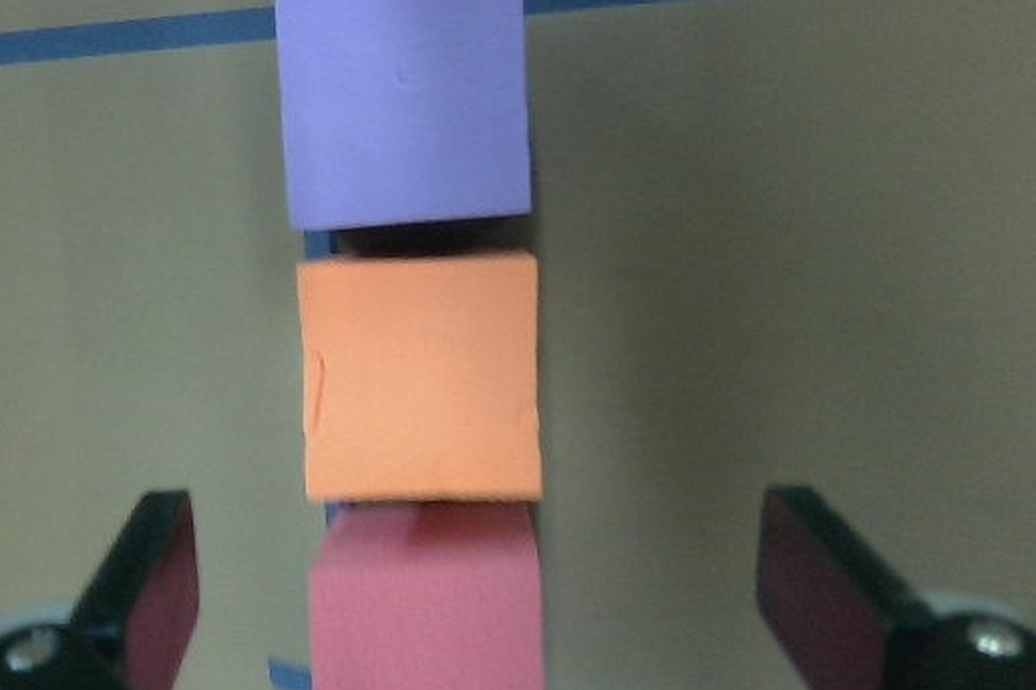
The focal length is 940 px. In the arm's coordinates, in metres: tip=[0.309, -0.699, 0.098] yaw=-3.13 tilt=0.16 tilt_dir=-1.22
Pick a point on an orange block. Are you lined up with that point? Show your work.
Orange block: pixel (421, 342)
Spot straight below the gripper: (478, 439)
Offset right in the picture ≈ -0.013 m
Offset up in the picture ≈ 0.021 m
Picture right, in the arm's axes = (cos(yaw), sin(yaw)) = (cos(-3.13), sin(-3.13)) = (-1.000, -0.012)
Picture up, in the arm's axes = (-sin(yaw), cos(yaw)) = (0.012, -1.000)
Move = offset right × picture right + offset up × picture up = -0.013 × (-1.000, -0.012) + 0.021 × (0.012, -1.000) = (0.013, -0.021) m
New position = tip + move = (0.309, -0.699) + (0.013, -0.021) = (0.322, -0.720) m
Length of the move = √(0.013² + (-0.021)²) = 0.025 m
Lined up (within 0.02 m)? 0.025 ≥ 0.02, so no
